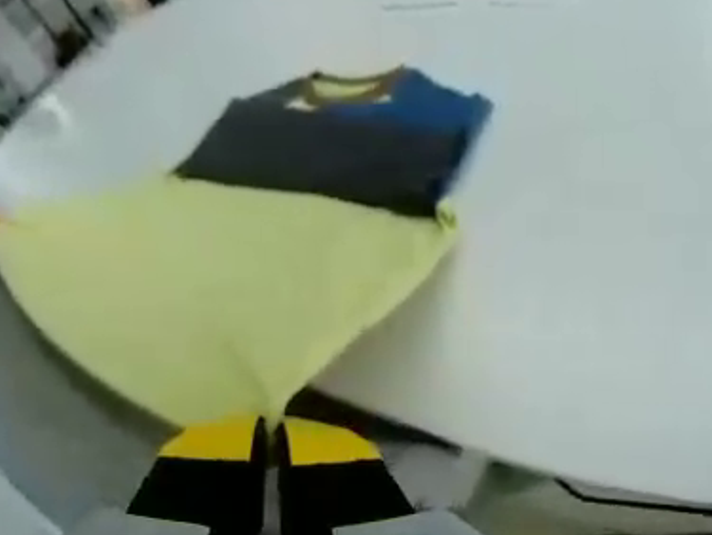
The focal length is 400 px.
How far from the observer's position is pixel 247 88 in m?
0.532

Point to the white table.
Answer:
(619, 164)

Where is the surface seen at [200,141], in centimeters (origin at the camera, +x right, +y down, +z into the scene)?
(-20.2, -16.8, 48.6)

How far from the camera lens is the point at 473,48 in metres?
0.428

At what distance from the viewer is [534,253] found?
264 mm

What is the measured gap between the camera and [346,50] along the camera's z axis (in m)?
0.511

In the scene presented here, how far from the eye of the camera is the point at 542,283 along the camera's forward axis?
250 mm

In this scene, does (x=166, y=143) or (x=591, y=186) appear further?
(x=166, y=143)

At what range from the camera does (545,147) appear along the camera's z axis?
0.311 meters

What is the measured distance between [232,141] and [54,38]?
7.508 m

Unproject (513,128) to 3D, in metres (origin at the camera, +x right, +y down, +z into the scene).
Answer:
(0.149, -0.122, 0.335)

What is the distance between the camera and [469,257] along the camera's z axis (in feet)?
0.911

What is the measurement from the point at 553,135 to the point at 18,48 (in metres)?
7.719

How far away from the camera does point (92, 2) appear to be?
15.382 feet

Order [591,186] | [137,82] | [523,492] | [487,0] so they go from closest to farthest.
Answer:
[523,492] < [591,186] < [487,0] < [137,82]

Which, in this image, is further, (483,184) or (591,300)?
(483,184)

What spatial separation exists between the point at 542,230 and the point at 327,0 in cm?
65.6

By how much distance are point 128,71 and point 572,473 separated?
3.920ft
